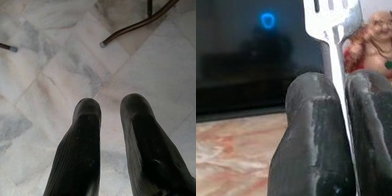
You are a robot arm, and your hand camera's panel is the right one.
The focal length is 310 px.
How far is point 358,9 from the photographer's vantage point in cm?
11.8

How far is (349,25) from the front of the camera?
0.114 meters

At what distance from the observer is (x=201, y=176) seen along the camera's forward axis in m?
0.595

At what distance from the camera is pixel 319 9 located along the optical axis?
0.121 meters

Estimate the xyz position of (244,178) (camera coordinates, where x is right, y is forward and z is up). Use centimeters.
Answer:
(-8.9, 56.0, -14.8)

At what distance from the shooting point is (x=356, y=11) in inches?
4.59

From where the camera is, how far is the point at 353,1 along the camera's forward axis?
0.386 ft

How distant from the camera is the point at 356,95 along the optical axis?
0.080 meters

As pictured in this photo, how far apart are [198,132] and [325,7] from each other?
2.753 feet

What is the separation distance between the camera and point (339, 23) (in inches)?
4.51

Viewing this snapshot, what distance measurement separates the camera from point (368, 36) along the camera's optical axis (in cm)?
132.9

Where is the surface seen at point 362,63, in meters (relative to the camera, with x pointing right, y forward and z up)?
(0.306, 1.343, 0.153)

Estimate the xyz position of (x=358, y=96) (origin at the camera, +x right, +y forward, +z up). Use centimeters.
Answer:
(1.7, 7.8, 0.0)
